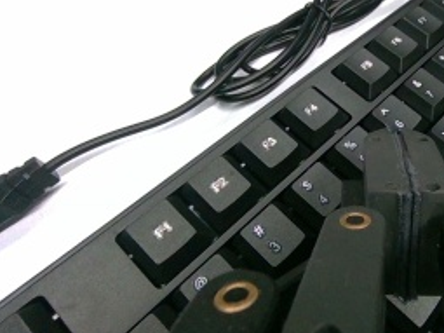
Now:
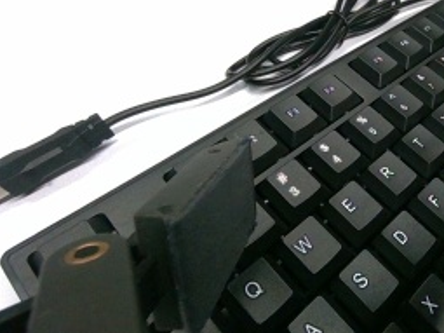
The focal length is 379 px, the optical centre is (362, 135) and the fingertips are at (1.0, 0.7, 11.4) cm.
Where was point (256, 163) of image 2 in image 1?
[226, 212]
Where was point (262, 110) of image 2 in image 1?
[231, 142]
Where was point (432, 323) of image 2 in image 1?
out of view
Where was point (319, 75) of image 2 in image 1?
[298, 91]
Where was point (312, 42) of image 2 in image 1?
[291, 42]
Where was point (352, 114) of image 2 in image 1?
[338, 137]
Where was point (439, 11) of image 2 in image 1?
out of view
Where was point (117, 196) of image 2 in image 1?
[59, 270]
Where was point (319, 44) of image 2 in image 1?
[299, 44]
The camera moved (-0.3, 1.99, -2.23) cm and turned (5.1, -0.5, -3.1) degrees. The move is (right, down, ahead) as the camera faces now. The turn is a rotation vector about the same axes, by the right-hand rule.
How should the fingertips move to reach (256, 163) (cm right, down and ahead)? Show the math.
Match in image 1: (226, 212)
Lens distortion: small
Without the rotation = (226, 212) rotated by (-5.1, 0.5, 3.1) degrees = (222, 240)
Parallax in y = 240 − 163 = 77 px
Pixels from centre = 240 − 135 = 105 px
Depth = (focal length × move down − pixels from centre × move ahead) ÷ parallax = (379 × 1.99 − 105 × (-2.23)) ÷ 77 = (754.21 − (-234.15)) ÷ 77 = 988.36 ÷ 77 = 12.8 cm
Right of the camera = (x − centre x) × depth ÷ focal length = (256 − 362) × 12.8 ÷ 379 = -3.6 cm
Down from the camera = (y − centre y) × depth ÷ focal length = (163 − 135) × 12.8 ÷ 379 = 0.9 cm
Offset = (right, down, depth) − fingertips = (-3.6, 0.9, 12.8) − (1.0, 0.7, 11.4) = (-4.6, 0.2, 1.4) cm
Would the fingertips close on that exact spot? maybe
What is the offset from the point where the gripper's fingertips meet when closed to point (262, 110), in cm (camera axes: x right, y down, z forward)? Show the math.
Match in image 1: (231, 142)
Lens distortion: small
Without the rotation = (231, 142) rotated by (-5.1, 0.5, 3.1) degrees = (233, 169)
Parallax in y = 169 − 110 = 59 px
Pixels from centre = 169 − 135 = 34 px
Depth = (focal length × move down − pixels from centre × move ahead) ÷ parallax = (379 × 1.99 − 34 × (-2.23)) ÷ 59 = (754.21 − (-75.82)) ÷ 59 = 830.03 ÷ 59 = 14.1 cm
Right of the camera = (x − centre x) × depth ÷ focal length = (262 − 362) × 14.1 ÷ 379 = -3.7 cm
Down from the camera = (y − centre y) × depth ÷ focal length = (110 − 135) × 14.1 ÷ 379 = -0.9 cm
Offset = (right, down, depth) − fingertips = (-3.7, -0.9, 14.1) − (1.0, 0.7, 11.4) = (-4.7, -1.6, 2.7) cm
Would the fingertips close on that exact spot? no
